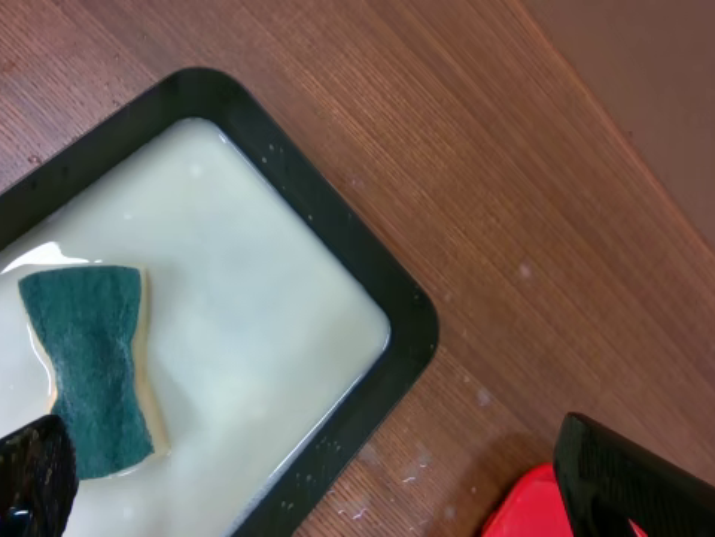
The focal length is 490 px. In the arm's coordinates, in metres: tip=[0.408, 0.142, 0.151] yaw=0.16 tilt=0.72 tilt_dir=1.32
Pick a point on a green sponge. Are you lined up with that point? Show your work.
Green sponge: at (94, 366)
Where the gripper would land if it went straight down: (207, 393)
Offset right in the picture ≈ -0.051 m
Offset up in the picture ≈ 0.013 m
Picture right, in the arm's axes = (cos(yaw), sin(yaw)) = (cos(0.16), sin(0.16)) = (0.987, 0.159)
Picture up, in the arm's axes = (-sin(yaw), cos(yaw)) = (-0.159, 0.987)
Move = offset right * picture right + offset up * picture up = -0.051 * (0.987, 0.159) + 0.013 * (-0.159, 0.987) = (-0.052, 0.005) m
New position = tip + move = (0.408, 0.142) + (-0.052, 0.005) = (0.356, 0.147) m
Length of the move = sqrt((-0.052)^2 + 0.005^2) = 0.052 m
Lined up (within 0.02 m)? 0.052 >= 0.02, so no
